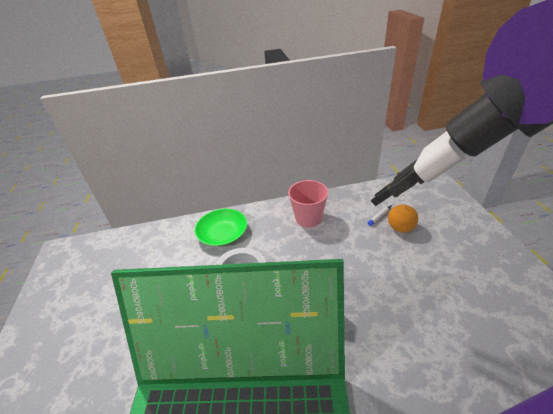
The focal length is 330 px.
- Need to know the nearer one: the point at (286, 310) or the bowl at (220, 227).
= point at (286, 310)
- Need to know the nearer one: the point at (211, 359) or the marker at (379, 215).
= point at (211, 359)
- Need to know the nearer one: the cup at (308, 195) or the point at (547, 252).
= cup at (308, 195)
